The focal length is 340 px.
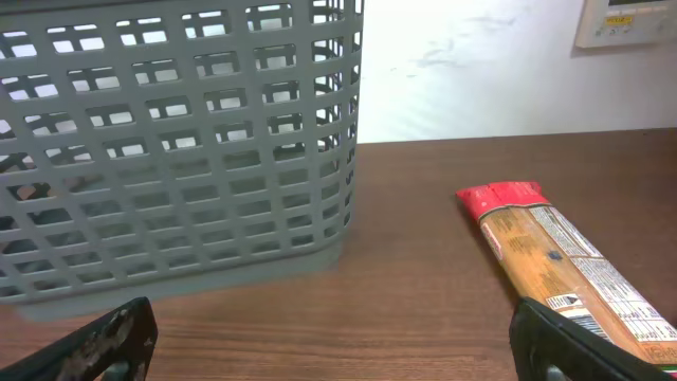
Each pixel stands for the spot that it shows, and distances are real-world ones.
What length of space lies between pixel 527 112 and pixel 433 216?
314 mm

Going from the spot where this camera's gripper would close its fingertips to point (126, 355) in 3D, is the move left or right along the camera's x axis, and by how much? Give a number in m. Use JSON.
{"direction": "left", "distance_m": 0.046}

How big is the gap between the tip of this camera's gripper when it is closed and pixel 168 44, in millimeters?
182

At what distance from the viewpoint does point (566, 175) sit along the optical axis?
0.474 metres

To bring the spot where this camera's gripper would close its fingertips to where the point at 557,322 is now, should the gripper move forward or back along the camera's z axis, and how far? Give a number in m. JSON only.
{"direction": "back", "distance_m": 0.022}

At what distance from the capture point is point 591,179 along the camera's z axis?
461mm

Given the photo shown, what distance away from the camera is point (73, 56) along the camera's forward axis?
0.194 m

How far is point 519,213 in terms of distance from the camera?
35.6cm

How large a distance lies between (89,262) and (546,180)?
538mm

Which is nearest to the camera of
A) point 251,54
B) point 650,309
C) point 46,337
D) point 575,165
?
point 251,54

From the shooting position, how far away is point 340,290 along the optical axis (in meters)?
0.327

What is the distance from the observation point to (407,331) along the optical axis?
283mm

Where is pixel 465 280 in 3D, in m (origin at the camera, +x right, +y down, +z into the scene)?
(0.124, 0.087, 0.325)

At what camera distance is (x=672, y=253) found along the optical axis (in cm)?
33.3

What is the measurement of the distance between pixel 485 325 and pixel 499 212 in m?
0.130

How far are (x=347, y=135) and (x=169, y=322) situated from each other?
0.761 ft

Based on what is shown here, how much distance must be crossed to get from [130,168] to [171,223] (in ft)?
0.194

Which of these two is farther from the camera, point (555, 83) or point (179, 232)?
point (555, 83)

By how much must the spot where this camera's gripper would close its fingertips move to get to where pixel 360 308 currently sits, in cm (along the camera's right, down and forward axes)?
(2.2, 7.2, 21.2)

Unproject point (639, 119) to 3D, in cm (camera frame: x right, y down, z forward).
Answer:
(51.9, -12.0, 58.0)

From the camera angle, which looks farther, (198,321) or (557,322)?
(198,321)

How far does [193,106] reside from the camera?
22.1cm

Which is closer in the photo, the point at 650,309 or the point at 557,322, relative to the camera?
the point at 557,322

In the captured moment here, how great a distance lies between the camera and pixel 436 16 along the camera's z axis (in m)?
0.511

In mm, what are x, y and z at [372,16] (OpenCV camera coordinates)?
(56, -260, 515)

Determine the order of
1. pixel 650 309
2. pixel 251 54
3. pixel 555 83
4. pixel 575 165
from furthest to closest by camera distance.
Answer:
pixel 555 83, pixel 575 165, pixel 650 309, pixel 251 54

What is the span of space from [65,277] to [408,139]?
519mm
